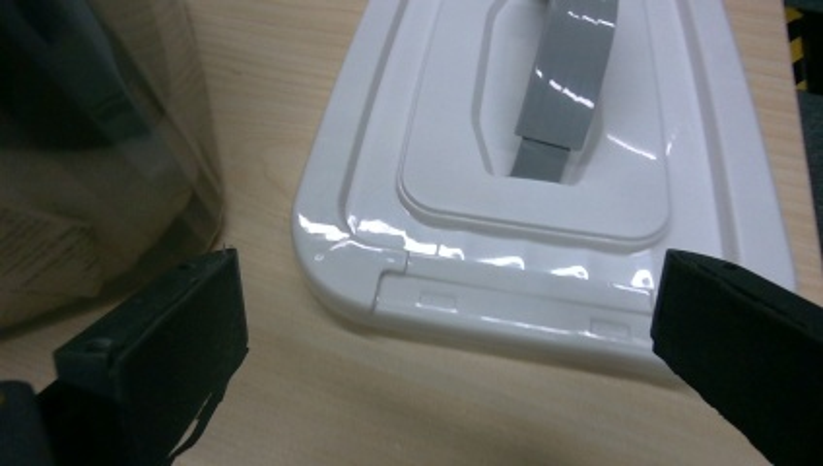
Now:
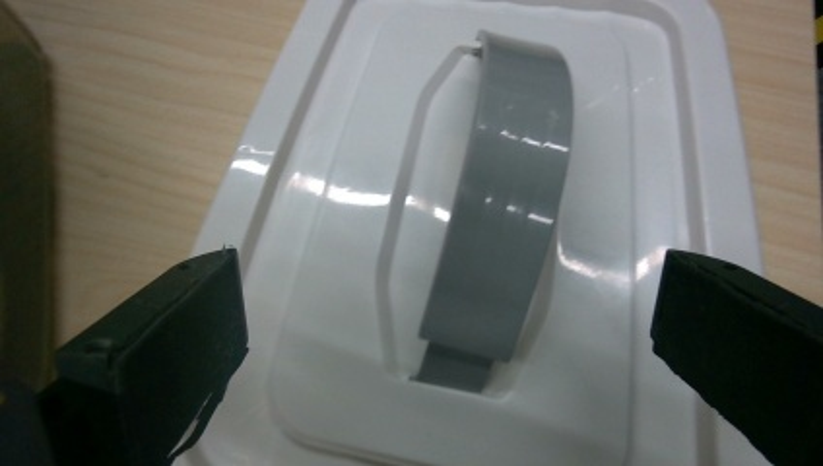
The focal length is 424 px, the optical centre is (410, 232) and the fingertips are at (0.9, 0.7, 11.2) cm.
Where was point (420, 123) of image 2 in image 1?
[490, 31]
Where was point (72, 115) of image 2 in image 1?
[205, 36]
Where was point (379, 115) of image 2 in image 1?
[458, 27]
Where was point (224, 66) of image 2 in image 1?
[325, 4]
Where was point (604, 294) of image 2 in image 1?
[641, 122]
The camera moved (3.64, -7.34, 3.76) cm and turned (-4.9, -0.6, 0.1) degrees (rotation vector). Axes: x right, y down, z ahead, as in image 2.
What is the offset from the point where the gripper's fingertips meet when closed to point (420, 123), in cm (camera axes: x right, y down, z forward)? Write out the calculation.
In image 1: (490, 31)
Lens distortion: small
Corrected for the turn = (490, 31) rotated by (4.9, 0.6, -0.1) degrees = (498, -16)
Parallax in y = -16 − 123 = -139 px
Pixels from centre = -16 − 232 = -248 px
Depth = (focal length × move down − pixels from centre × move ahead) / parallax = (424 × (-7.34) − (-248) × 3.76) / (-139) = (-3112.16 − (-932.48)) / (-139) = -2179.68 / (-139) = 15.7 cm
Right of the camera = (x − centre x) × depth / focal length = (420 − 410) × 15.7 / 424 = 0.4 cm
Down from the camera = (y − centre y) × depth / focal length = (123 − 232) × 15.7 / 424 = -4.0 cm
From the fingertips = (right, down, depth) − fingertips = (0.4, -4.0, 15.7) − (0.9, 0.7, 11.2) = (-0.5, -4.7, 4.5) cm
Would the fingertips close on that exact spot? no
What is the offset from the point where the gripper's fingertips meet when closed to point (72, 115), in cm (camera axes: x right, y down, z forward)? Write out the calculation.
In image 1: (205, 36)
Lens distortion: small
Corrected for the turn = (205, 36) rotated by (4.9, 0.6, -0.1) degrees = (201, -8)
Parallax in x = 201 − 72 = 129 px
Pixels from centre = 201 − 410 = -209 px
Depth = (focal length × move right − pixels from centre × move ahead) / parallax = (424 × 3.64 − (-209) × 3.76) / 129 = (1543.36 − (-785.84)) / 129 = 2329.2 / 129 = 18.1 cm
Right of the camera ≈ -14.6 cm
Down from the camera ≈ -5.1 cm
From the fingertips = (right, down, depth) − fingertips = (-14.6, -5.1, 18.1) − (0.9, 0.7, 11.2) = (-15.5, -5.8, 6.9) cm
Would the fingertips close on that exact spot? no
